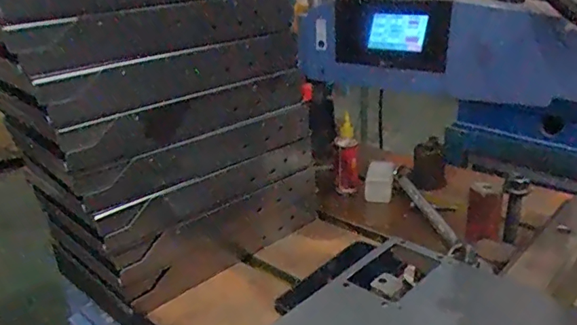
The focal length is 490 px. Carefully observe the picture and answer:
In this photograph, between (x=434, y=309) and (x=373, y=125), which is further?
(x=373, y=125)

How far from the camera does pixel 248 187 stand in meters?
0.617

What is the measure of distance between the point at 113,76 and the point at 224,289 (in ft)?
0.915

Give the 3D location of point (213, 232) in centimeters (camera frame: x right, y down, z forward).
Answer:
(-9.0, 8.4, 58.8)

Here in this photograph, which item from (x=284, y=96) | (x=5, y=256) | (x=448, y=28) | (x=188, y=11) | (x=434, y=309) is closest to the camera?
(x=434, y=309)

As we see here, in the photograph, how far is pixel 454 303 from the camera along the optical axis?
348mm

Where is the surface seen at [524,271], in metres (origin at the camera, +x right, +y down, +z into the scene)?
(0.228, 0.105, 0.472)

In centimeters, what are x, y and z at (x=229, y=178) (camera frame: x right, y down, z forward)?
(-7.1, 1.9, 58.9)

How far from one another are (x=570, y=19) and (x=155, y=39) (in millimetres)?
520

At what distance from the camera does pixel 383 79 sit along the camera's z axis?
31.08 inches

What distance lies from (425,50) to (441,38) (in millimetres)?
30

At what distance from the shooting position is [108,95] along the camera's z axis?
527 millimetres

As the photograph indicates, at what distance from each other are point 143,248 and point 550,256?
0.418 metres

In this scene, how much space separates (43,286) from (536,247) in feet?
2.646

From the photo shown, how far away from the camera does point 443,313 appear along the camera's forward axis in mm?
340

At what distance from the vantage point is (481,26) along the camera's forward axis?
705mm

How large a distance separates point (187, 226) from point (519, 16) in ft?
1.712

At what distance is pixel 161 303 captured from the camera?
560mm

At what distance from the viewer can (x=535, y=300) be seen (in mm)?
347

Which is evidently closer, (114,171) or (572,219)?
(114,171)

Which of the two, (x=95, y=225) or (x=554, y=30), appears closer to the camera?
(x=95, y=225)

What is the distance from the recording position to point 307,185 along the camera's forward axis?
0.700 m

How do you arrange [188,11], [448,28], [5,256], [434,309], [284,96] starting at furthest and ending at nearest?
[5,256]
[448,28]
[284,96]
[188,11]
[434,309]
